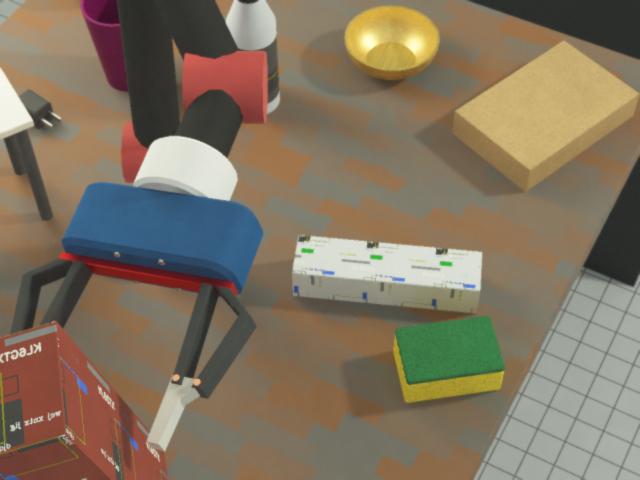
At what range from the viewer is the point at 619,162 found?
48.26 inches

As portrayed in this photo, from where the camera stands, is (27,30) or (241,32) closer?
(241,32)

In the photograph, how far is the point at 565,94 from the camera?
123.8 centimetres

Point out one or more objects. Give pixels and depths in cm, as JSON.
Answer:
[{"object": "box", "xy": [387, 274], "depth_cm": 109.2}]

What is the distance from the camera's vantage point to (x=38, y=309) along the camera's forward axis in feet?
3.669

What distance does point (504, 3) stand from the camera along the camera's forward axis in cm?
175.0

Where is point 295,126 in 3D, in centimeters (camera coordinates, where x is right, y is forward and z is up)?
(-2.7, 126.2, 12.3)

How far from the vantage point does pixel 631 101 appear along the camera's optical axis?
123.7 cm

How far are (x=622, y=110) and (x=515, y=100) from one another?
0.115 metres

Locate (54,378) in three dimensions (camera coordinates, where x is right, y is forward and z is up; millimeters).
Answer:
(-150, 657, -78)

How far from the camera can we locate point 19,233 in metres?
1.175

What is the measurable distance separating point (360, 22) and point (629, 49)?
21.79 inches

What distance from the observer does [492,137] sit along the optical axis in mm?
1202

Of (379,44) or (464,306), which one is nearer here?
(464,306)

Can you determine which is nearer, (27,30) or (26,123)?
(26,123)

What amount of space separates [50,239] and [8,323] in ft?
0.342

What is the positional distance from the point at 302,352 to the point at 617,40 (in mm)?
854

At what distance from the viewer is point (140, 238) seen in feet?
2.596
